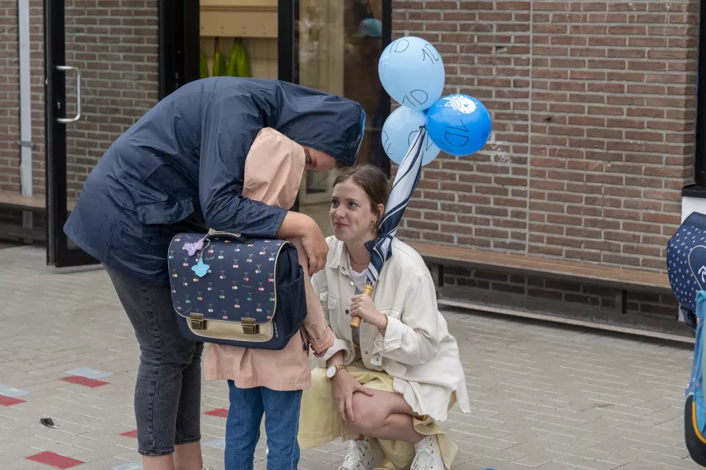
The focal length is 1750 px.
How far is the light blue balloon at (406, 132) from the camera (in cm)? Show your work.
Endpoints: (399, 106), (399, 164)
Actual span ≈ 24.2 cm
Apparent span = 164 - 106 = 58 px
Depth = focal length * actual span / apparent span = 1750 * 24.2 / 58 = 730.2 cm
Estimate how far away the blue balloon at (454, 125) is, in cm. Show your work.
Endpoints: (425, 125), (491, 125)
Actual span ≈ 25.8 cm
Apparent span = 491 - 425 = 66 px
Depth = focal length * actual span / apparent span = 1750 * 25.8 / 66 = 684.1 cm
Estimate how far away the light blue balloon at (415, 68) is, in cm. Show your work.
Endpoints: (412, 36), (412, 108)
Actual span ≈ 29.3 cm
Apparent span = 108 - 36 = 72 px
Depth = focal length * actual span / apparent span = 1750 * 29.3 / 72 = 712.2 cm
